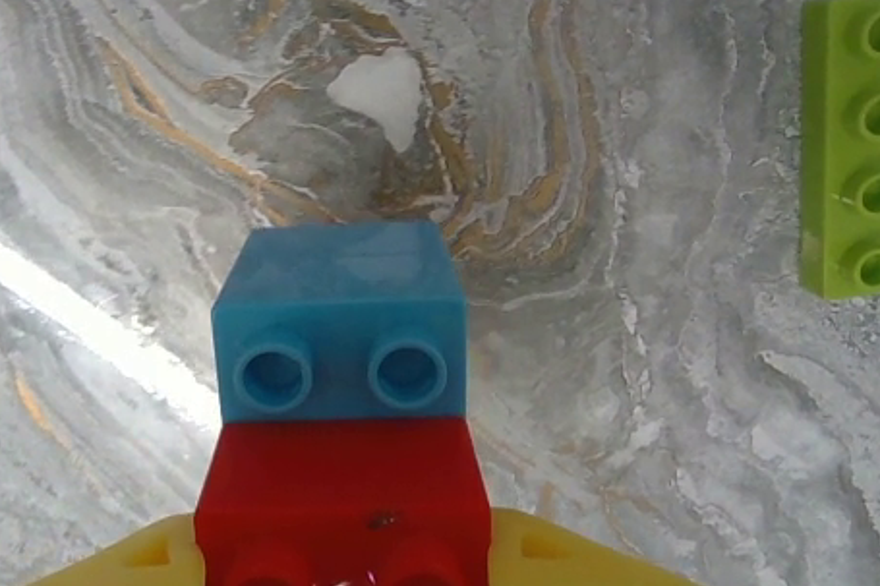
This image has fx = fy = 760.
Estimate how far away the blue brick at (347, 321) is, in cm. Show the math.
Physical size ≈ 3.2 cm
Edges: (213, 325), (464, 318)
Size in pixels = √((464 - 213)² + (325 - 318)²) = 251 px
Distance = focal length · physical size / size in pixels = 760 · 3.2 / 251 = 9.7 cm
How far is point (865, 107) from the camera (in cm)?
14.7
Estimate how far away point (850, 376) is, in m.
0.180
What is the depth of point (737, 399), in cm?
18.2
